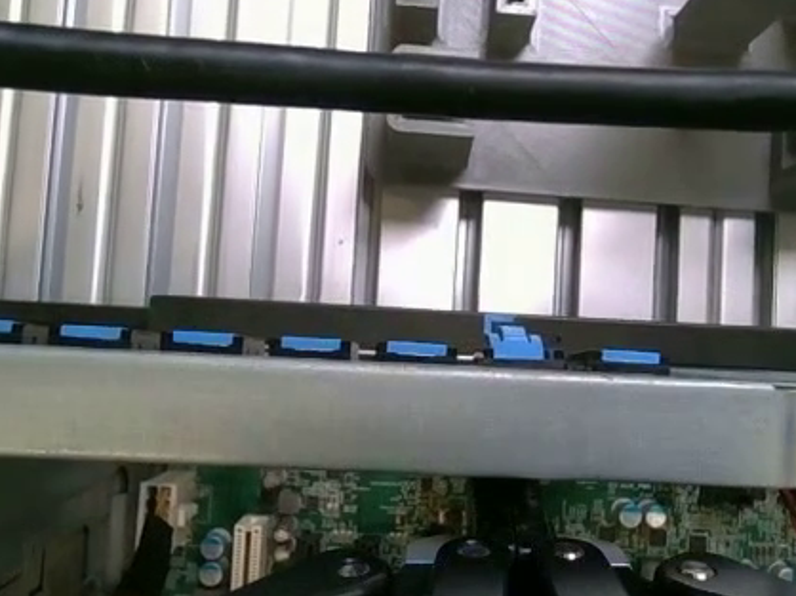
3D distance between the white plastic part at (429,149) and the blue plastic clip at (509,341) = 134 millimetres
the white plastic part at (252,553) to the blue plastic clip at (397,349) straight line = 150 millimetres
